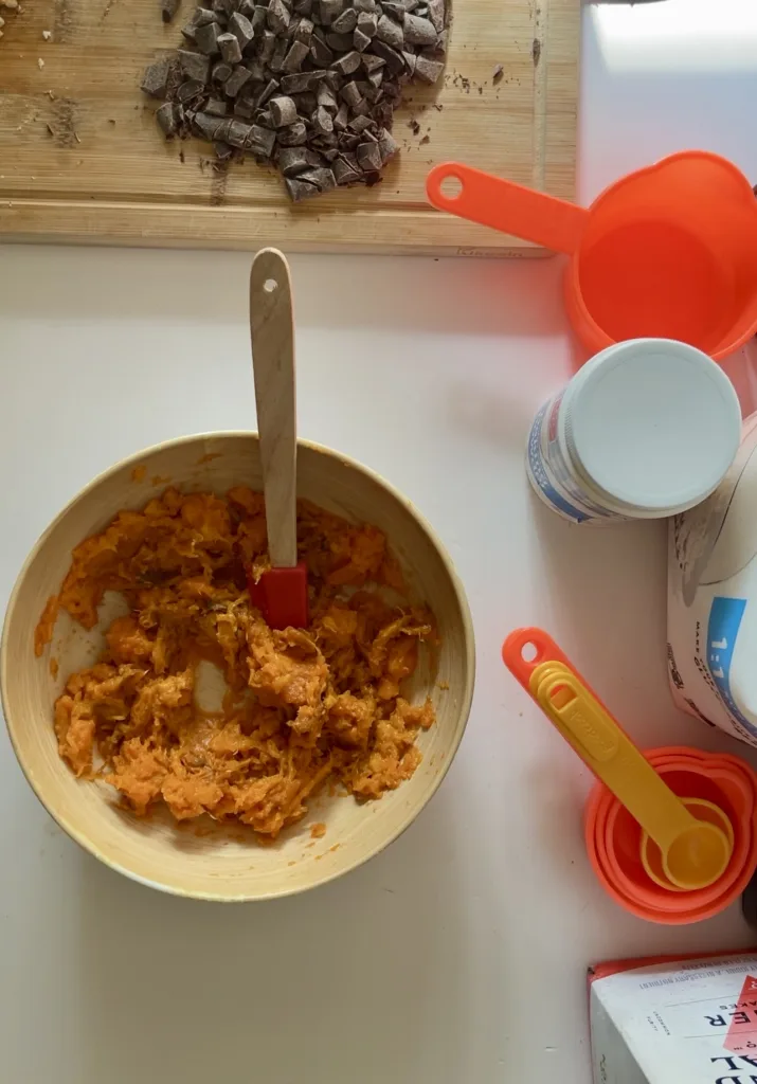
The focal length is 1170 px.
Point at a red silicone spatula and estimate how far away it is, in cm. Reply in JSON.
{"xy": [277, 440], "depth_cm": 50.6}
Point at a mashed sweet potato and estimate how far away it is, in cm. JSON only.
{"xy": [263, 669], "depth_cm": 54.9}
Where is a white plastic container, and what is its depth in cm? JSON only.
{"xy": [634, 434], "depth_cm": 53.5}
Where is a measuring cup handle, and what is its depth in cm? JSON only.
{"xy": [506, 208], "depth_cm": 56.3}
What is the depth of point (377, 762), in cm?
56.0
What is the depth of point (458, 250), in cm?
59.6
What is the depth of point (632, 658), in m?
0.61
